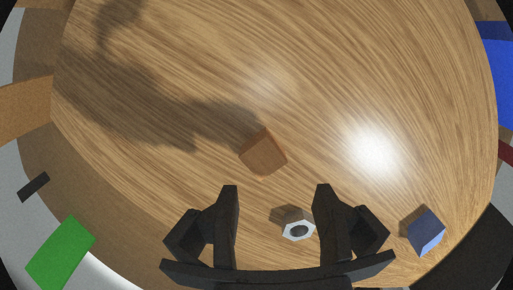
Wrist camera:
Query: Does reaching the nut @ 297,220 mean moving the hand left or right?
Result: Right
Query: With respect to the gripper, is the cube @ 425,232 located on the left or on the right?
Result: Right
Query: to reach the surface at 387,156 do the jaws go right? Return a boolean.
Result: True
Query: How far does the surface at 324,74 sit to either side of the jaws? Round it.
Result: 0.04 metres to the right
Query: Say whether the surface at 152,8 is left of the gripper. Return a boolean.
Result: True
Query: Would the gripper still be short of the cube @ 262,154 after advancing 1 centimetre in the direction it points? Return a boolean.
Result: True
